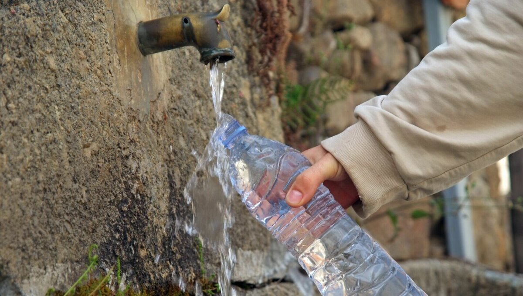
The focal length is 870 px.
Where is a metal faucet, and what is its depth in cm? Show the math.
Location: (189, 34)
Edges: (138, 33), (230, 37)
Span in the image = sqrt((230 - 138)^2 + (37 - 33)^2) = 92 px
Real span ≈ 11.0 cm
Distance = focal length * real span / span in the image = 870 * 11.0 / 92 = 104.0 cm
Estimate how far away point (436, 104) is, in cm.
109.5
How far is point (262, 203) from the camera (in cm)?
112.5
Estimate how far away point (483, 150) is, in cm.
110.5
